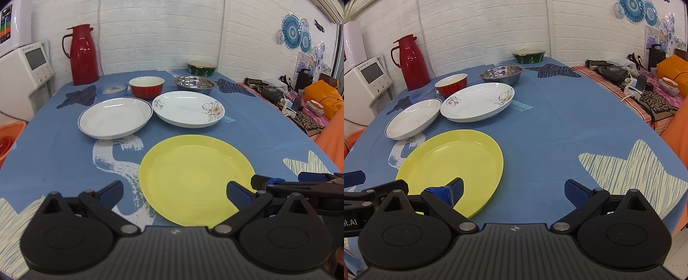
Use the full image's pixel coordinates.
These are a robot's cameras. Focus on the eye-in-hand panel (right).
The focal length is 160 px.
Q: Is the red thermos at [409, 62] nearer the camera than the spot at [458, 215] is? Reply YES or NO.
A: NO
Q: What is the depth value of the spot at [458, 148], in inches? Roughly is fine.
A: Roughly 11in.
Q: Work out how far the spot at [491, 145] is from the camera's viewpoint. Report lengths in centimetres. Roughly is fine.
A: That's 25cm.
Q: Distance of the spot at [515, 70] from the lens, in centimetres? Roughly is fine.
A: That's 48cm.
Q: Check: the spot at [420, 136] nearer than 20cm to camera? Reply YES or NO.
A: NO
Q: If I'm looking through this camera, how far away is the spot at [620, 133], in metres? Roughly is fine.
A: The camera is 0.26m from the spot at [620, 133].
